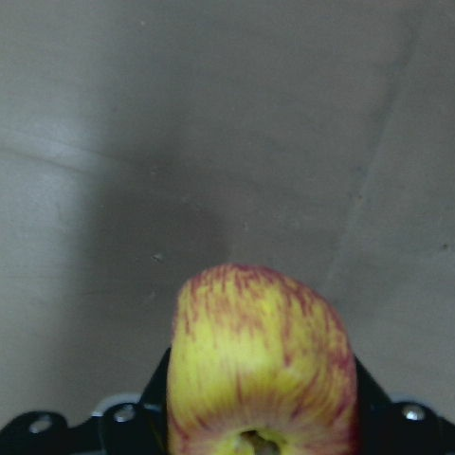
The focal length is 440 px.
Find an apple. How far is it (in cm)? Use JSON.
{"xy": [263, 372], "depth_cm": 10.8}
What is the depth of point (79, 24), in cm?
19.1
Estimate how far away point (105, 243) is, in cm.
21.5
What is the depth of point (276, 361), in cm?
10.9
